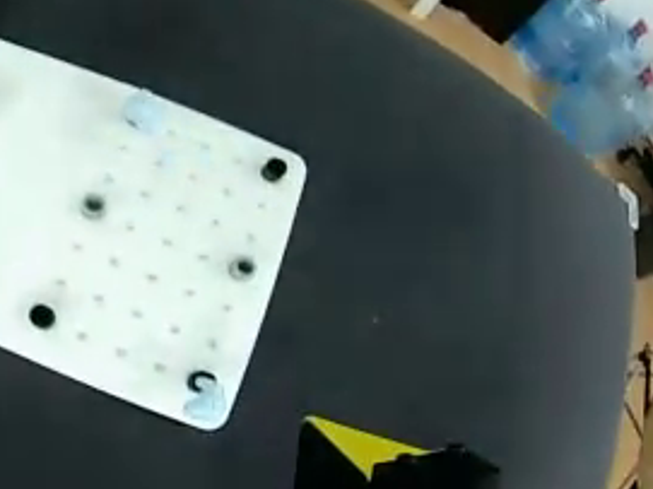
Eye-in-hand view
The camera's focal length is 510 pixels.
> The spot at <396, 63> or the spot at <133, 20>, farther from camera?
the spot at <396, 63>
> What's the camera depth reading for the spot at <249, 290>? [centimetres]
approx. 25.7 cm
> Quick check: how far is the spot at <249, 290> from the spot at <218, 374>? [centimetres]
approx. 4.6 cm
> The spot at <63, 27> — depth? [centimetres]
approx. 26.2 cm
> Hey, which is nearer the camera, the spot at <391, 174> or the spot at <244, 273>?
the spot at <244, 273>
